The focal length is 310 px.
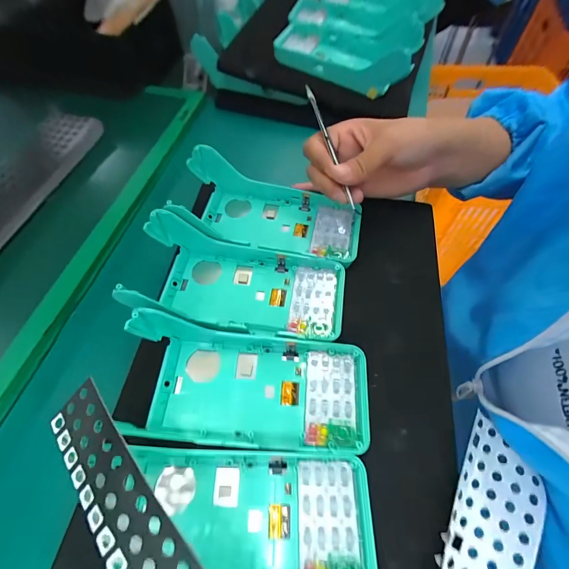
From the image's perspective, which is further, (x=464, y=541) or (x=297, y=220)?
(x=297, y=220)

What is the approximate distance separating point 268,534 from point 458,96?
5.118 ft

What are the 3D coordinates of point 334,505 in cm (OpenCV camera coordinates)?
(3.2, 13.9, 19.7)

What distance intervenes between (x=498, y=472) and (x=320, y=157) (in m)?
0.264

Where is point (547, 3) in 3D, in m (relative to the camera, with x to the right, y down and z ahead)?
(1.018, -1.087, 1.211)

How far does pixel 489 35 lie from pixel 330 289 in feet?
4.959

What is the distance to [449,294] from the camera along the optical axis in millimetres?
331

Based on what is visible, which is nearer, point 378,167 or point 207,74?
point 378,167

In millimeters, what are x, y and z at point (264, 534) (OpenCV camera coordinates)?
(-12, 153, 191)

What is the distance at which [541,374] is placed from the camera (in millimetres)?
205

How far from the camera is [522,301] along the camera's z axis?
219mm

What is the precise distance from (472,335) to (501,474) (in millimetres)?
106

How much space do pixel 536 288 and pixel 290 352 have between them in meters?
0.175

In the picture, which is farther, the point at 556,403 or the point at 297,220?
the point at 297,220

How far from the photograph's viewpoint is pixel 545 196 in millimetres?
237

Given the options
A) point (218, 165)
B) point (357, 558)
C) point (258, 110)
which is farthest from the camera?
point (258, 110)

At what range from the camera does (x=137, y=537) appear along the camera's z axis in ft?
0.481

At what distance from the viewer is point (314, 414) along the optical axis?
0.223 m

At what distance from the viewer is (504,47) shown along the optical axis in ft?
4.231

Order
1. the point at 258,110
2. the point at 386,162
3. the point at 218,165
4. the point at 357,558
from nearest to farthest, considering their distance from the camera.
the point at 357,558
the point at 386,162
the point at 218,165
the point at 258,110

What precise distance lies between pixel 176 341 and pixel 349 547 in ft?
0.585

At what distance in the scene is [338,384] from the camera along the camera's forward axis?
0.233 m

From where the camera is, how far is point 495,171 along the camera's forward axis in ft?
0.947
